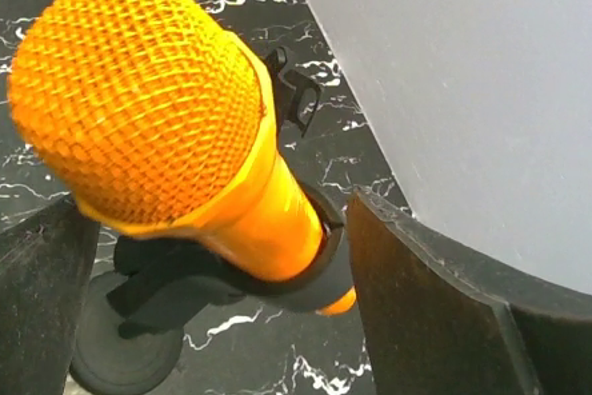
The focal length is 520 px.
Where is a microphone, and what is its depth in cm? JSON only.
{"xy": [140, 102], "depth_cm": 8.8}
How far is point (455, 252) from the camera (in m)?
0.096
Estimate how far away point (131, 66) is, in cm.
8.8
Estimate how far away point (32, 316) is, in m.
0.100
